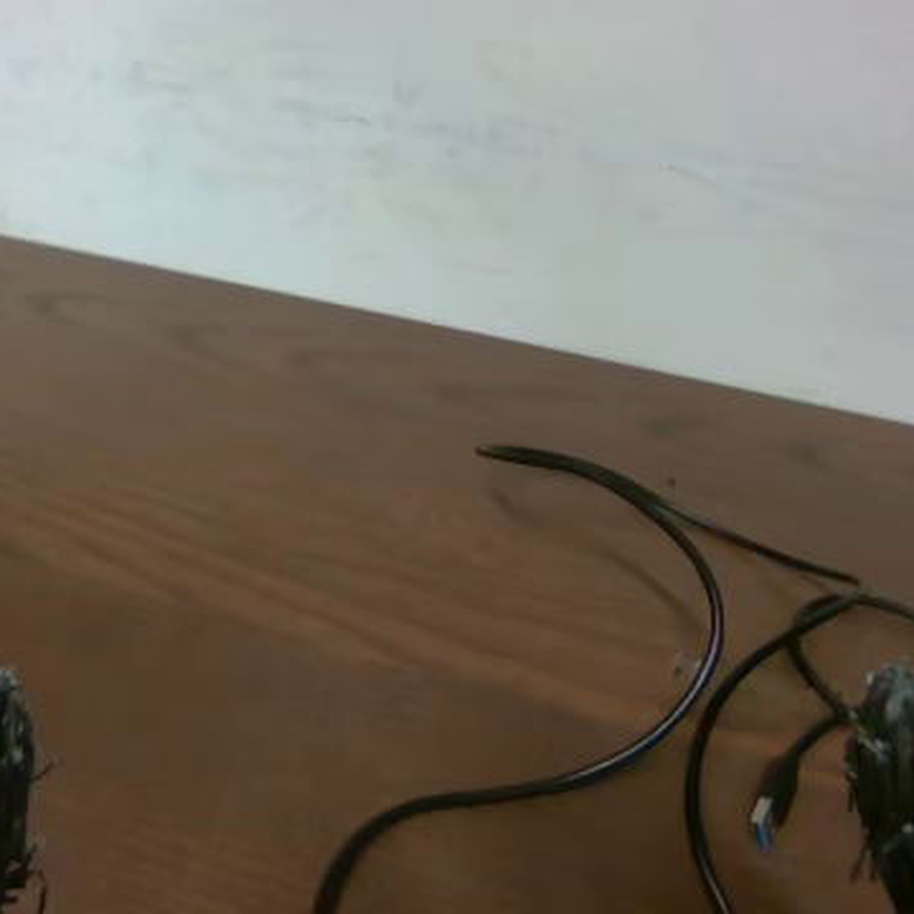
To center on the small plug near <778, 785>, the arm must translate right.
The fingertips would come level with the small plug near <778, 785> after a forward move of 14.8 cm.
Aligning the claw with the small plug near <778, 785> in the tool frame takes 12.7 cm to the right and 16.1 cm down.
